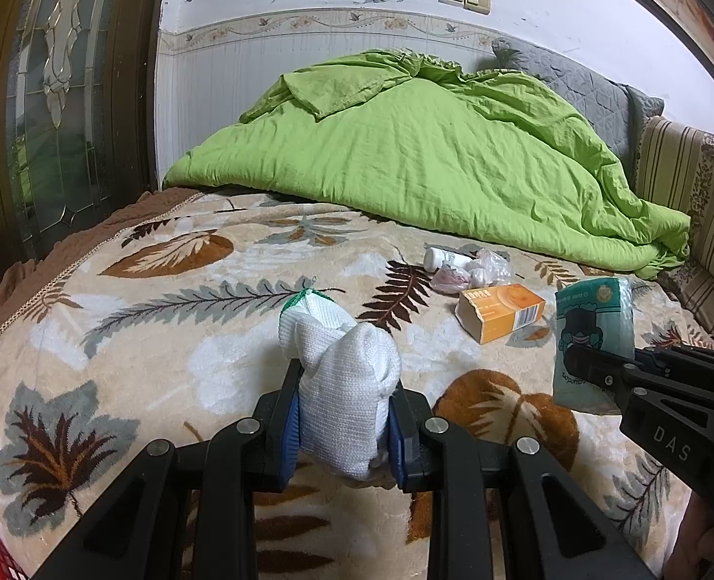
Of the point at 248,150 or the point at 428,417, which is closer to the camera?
the point at 428,417

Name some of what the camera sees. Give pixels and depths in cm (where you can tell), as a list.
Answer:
- green duvet (418, 157): 50.8 cm
- green cuff (292, 299)
- leaf-patterned blanket (146, 335): 20.0 cm
- striped headboard (680, 172)

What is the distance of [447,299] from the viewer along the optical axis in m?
0.315

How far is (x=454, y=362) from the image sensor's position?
0.751 feet

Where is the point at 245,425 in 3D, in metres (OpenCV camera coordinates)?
(-0.031, 0.039, 0.076)

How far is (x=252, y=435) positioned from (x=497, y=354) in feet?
0.762

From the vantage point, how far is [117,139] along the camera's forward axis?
62.8 cm

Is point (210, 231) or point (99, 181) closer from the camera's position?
point (210, 231)

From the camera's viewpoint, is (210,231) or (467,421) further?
(210,231)

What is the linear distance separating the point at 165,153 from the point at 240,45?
18.07 inches

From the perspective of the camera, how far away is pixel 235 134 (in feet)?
1.772

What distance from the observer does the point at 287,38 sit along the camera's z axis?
684 mm

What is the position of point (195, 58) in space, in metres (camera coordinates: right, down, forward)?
(-0.542, -0.800, 0.702)

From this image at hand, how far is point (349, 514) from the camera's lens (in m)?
0.116

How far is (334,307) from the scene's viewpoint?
0.530ft

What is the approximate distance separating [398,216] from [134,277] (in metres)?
0.407

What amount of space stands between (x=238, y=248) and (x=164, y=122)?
0.862m

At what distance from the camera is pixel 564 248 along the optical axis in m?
0.464
